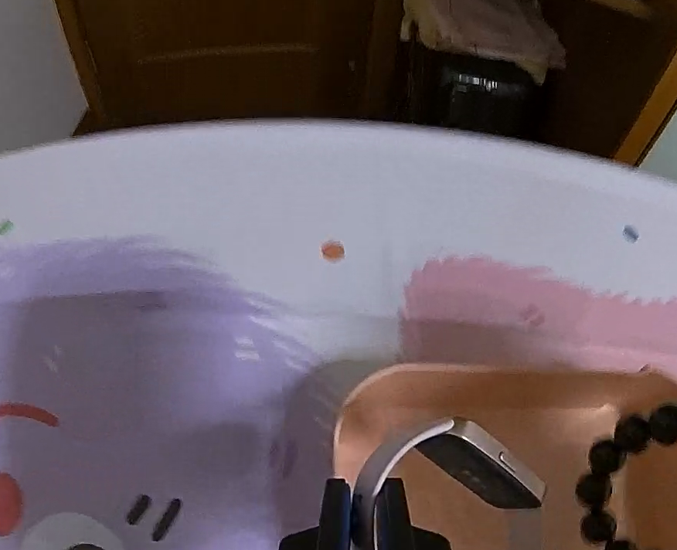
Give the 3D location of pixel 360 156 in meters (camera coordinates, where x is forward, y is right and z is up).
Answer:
(0.312, 0.014, 0.080)

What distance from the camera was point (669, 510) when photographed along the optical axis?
17.1 centimetres

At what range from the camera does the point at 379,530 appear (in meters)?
0.091

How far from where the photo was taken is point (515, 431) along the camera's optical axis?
20.9 centimetres

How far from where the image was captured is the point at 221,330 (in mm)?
236

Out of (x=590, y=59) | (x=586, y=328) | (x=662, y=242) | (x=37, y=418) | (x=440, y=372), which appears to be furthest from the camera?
(x=590, y=59)

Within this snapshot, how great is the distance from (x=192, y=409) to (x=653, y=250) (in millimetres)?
319

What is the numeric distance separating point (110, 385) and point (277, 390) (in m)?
0.086

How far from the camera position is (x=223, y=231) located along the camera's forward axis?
0.273m

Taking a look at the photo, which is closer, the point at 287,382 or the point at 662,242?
the point at 287,382

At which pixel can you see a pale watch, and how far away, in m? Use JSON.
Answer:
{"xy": [480, 469], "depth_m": 0.123}

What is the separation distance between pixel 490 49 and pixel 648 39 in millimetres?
334

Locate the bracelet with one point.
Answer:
(665,477)

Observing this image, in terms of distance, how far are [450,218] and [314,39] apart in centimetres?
116.2

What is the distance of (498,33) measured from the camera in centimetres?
84.9

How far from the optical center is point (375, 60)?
1.254m

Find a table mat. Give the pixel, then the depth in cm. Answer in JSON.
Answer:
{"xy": [86, 330], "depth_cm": 23.4}

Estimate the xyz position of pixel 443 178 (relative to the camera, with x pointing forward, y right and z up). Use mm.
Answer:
(306, 68, 66)

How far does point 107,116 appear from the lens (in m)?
1.376

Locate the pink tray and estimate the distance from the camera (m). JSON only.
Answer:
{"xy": [580, 392], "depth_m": 0.202}

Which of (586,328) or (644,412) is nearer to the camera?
(644,412)
